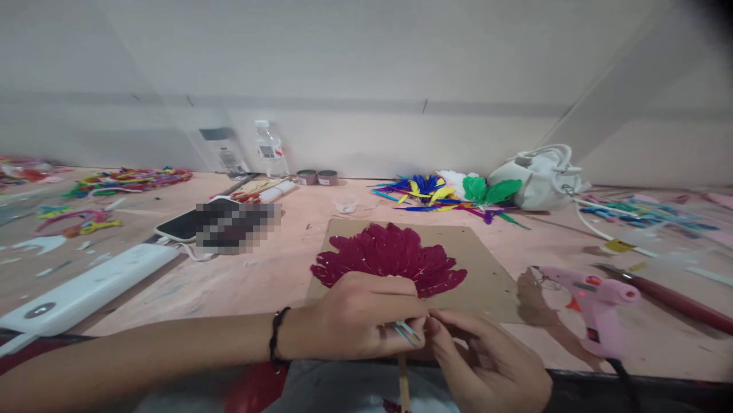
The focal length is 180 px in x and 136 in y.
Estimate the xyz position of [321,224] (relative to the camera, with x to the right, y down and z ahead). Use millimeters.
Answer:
(-89, 46, 413)

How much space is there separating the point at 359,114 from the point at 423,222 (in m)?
0.500

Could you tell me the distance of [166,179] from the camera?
57.7cm

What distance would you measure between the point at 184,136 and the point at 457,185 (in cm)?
83.4

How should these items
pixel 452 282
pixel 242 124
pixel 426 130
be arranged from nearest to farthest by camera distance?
pixel 452 282 < pixel 242 124 < pixel 426 130

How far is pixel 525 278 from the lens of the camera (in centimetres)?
30.2

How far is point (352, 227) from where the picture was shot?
40.1cm

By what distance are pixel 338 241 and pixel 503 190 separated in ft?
1.504

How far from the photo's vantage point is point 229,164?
56.9 centimetres

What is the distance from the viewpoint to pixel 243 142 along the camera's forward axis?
0.558m

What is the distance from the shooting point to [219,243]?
0.349m

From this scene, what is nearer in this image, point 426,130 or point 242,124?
point 242,124

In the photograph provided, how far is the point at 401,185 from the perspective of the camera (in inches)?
23.24

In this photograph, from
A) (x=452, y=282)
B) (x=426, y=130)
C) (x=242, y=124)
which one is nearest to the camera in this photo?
(x=452, y=282)

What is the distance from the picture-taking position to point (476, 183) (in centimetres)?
52.5

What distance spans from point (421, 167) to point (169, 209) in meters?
0.727

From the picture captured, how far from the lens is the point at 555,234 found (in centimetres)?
41.1

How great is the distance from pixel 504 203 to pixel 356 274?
1.762 feet

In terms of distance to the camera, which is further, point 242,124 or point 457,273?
point 242,124

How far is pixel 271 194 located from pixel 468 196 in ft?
1.794

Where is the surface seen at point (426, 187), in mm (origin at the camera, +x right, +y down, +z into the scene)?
(202, -88, 559)

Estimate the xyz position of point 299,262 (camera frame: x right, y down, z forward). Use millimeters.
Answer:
(-105, 122, 315)

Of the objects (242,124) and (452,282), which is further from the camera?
(242,124)
